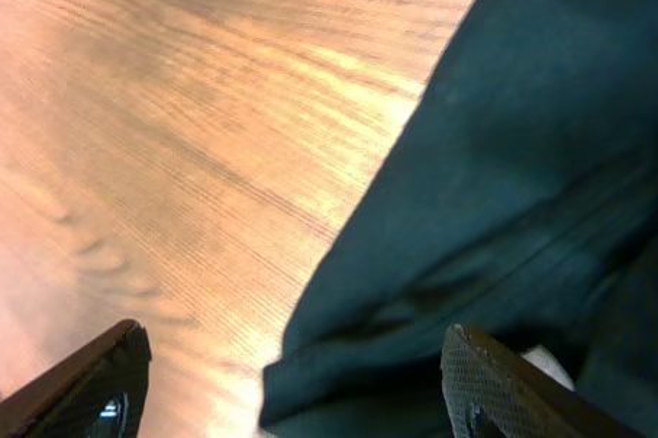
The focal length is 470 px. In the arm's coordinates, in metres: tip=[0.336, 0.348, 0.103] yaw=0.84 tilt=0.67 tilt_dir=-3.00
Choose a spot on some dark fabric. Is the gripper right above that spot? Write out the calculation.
Dark fabric: at (554, 225)
Spot straight below the gripper: (437, 258)
Error right in the image ≈ 0.041 m
Error up in the image ≈ 0.017 m
Image right, in the arm's axes = (cos(yaw), sin(yaw)) = (cos(0.84), sin(0.84)) = (0.667, 0.745)
Image up, in the arm's axes = (-sin(yaw), cos(yaw)) = (-0.745, 0.667)
Move = error right × image right + error up × image up = 0.041 × (0.667, 0.745) + 0.017 × (-0.745, 0.667) = (0.015, 0.042) m
Target = tip + move = (0.336, 0.348) + (0.015, 0.042) = (0.351, 0.390) m
Distance to move = √(0.015² + 0.042²) = 0.045 m
Lined up (within 0.02 m)? 0.045 ≥ 0.02, so no
